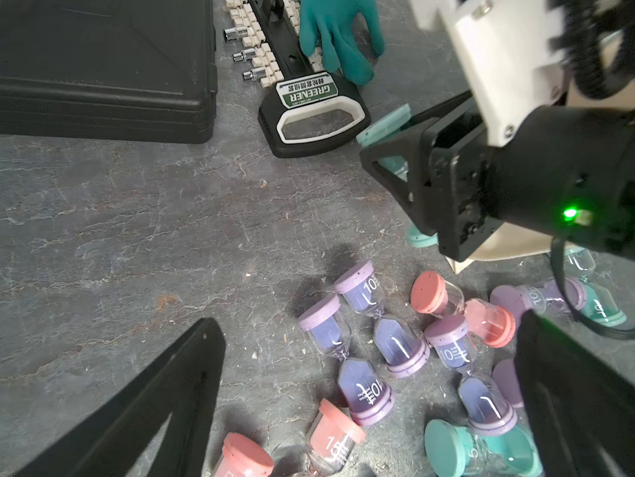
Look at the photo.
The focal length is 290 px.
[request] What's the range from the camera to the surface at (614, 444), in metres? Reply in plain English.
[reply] From where the picture was taken, the surface at (614, 444) is about 0.066 m away.
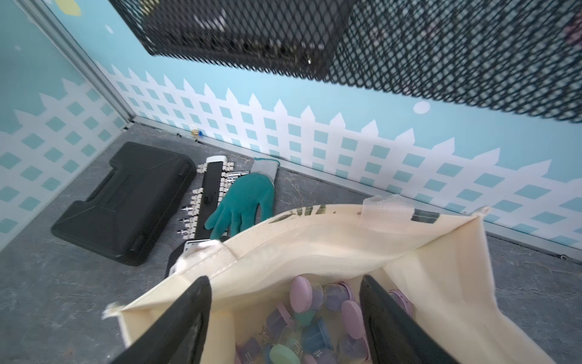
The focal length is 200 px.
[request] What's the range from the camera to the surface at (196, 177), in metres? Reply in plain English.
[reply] From where the picture was taken, the surface at (196, 177) is about 0.511 m away.
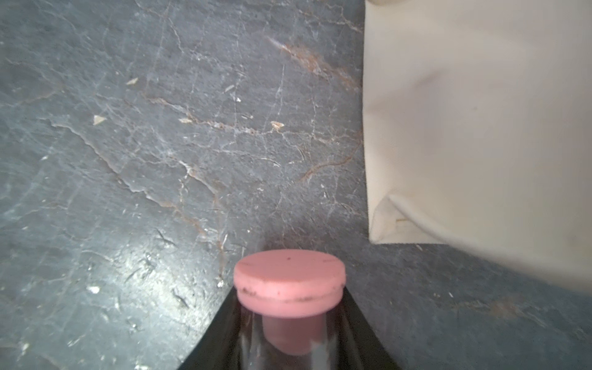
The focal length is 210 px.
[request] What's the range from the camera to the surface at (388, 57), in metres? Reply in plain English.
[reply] From where the picture was taken, the surface at (388, 57) is about 0.112 m away.
